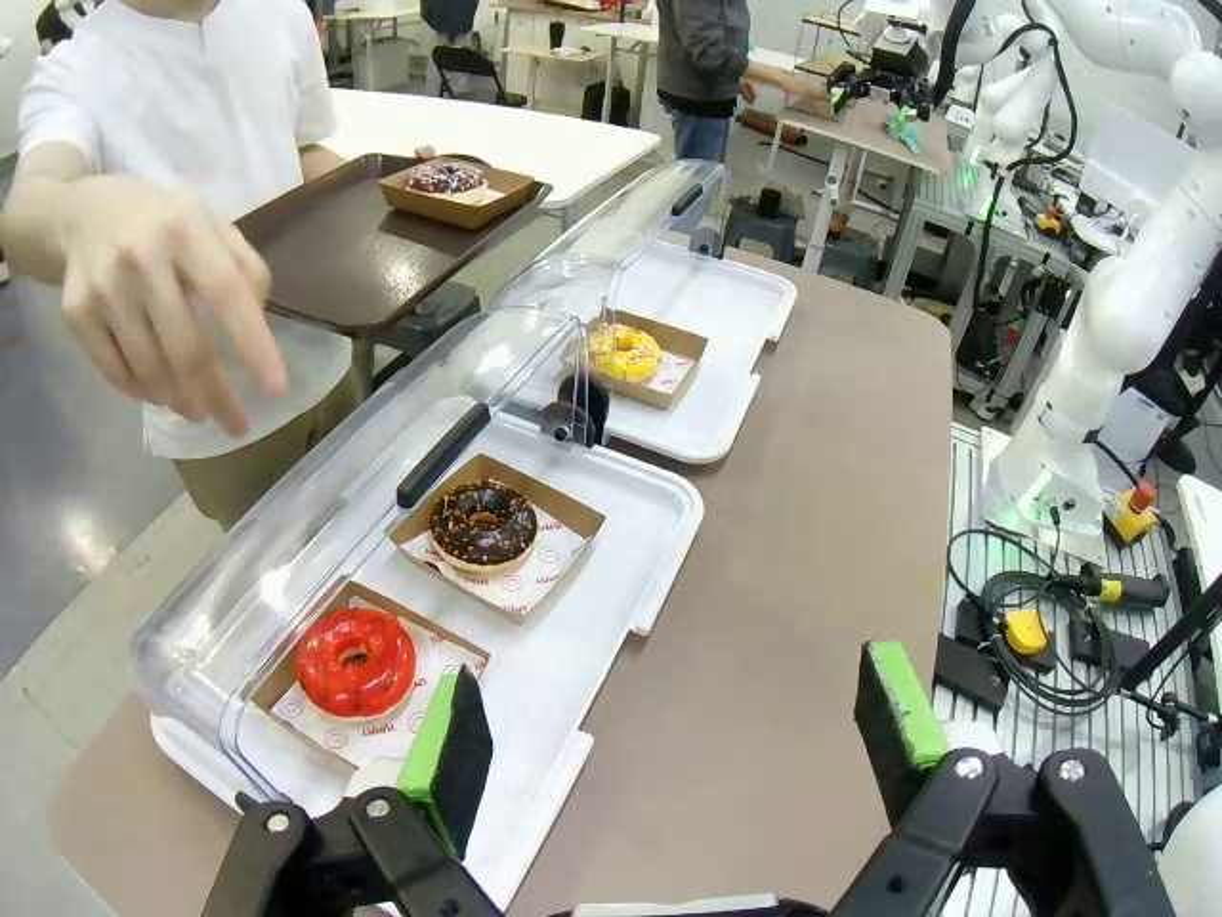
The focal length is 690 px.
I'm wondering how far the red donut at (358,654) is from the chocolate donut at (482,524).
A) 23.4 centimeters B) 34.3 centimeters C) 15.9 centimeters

C

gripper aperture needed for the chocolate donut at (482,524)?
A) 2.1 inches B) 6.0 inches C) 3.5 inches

C

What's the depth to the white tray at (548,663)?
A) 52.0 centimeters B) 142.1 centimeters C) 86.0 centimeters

A

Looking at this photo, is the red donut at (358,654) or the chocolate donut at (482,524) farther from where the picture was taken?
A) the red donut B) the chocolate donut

B

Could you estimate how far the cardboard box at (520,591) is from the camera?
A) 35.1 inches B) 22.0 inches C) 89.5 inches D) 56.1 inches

B

